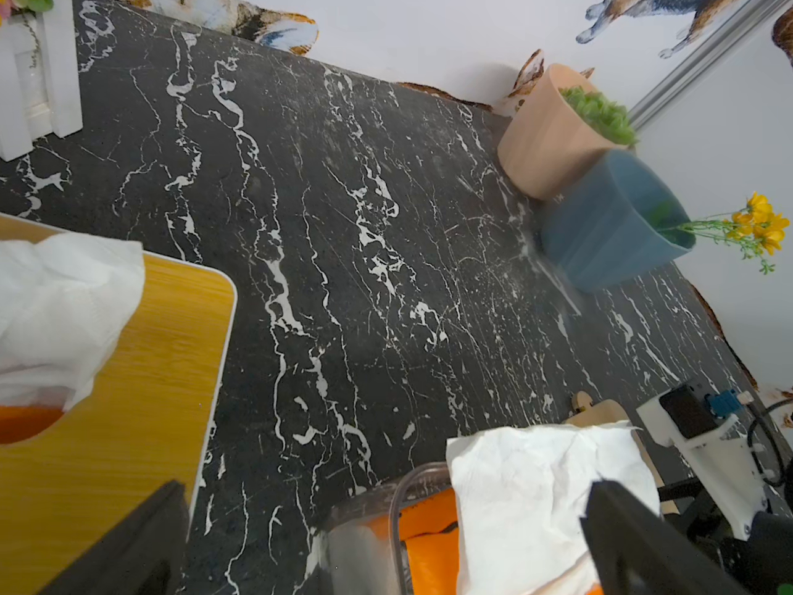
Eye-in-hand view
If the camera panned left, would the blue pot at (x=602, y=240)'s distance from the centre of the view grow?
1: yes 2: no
1
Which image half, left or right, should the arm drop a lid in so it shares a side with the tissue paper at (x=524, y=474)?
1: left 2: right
2
